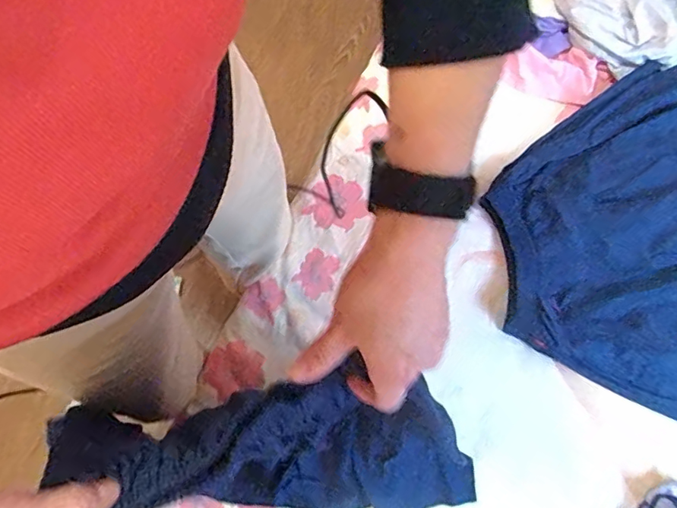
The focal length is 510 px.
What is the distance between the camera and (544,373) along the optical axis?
739 millimetres

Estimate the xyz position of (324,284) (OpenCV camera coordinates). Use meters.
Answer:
(-0.022, 0.048, 0.790)

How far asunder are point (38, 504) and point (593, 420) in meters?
0.694

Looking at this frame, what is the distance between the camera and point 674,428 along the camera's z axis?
2.327ft

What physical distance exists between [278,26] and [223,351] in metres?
0.936

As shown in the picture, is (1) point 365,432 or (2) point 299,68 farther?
(2) point 299,68

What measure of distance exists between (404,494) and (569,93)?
668mm

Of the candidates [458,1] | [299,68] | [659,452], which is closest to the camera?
[458,1]

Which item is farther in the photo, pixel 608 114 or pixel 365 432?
pixel 608 114

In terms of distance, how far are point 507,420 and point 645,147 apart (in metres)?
0.477

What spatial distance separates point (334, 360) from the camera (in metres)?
0.328

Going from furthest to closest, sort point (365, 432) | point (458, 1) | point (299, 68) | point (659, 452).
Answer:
point (299, 68)
point (659, 452)
point (365, 432)
point (458, 1)

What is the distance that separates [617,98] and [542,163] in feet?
0.525

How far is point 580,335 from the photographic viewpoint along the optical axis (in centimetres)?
73.6

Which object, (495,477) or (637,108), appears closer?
(495,477)

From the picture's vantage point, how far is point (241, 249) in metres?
0.683

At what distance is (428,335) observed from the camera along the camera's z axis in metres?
0.313

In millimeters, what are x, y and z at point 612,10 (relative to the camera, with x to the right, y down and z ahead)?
(431, -384, 789)

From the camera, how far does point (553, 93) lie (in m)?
0.830

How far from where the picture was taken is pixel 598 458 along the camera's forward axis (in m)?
0.712

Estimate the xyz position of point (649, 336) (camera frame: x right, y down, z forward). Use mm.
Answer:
(451, 120, 726)

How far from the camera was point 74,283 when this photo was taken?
0.250 m

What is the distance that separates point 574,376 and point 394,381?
522 millimetres
